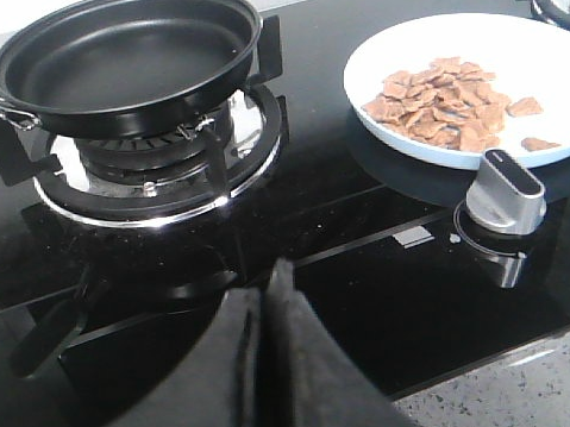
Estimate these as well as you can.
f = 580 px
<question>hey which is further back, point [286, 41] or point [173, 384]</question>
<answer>point [286, 41]</answer>
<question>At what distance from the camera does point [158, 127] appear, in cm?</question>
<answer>about 31.7 cm</answer>
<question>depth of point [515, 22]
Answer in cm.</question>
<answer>about 46.4 cm</answer>
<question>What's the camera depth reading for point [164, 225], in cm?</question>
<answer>about 35.8 cm</answer>
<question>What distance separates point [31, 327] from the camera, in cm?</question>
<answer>about 31.4 cm</answer>
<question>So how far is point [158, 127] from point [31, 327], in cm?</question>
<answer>about 12.8 cm</answer>
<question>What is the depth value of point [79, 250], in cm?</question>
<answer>about 35.3 cm</answer>
